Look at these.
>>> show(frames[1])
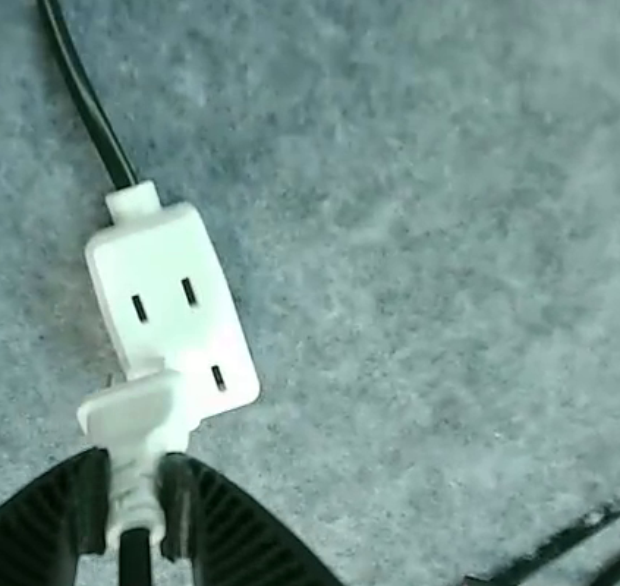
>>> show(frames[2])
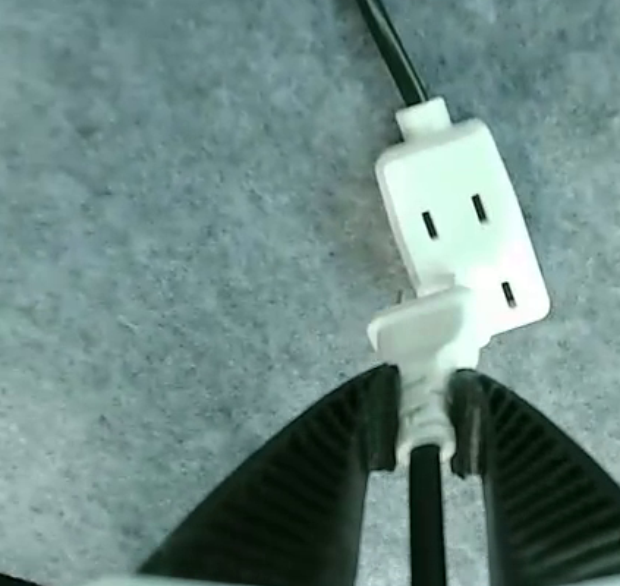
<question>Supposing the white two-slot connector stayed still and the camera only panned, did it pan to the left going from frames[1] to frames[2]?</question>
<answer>Yes</answer>
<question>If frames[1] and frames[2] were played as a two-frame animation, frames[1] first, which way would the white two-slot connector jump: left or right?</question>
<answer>Right</answer>
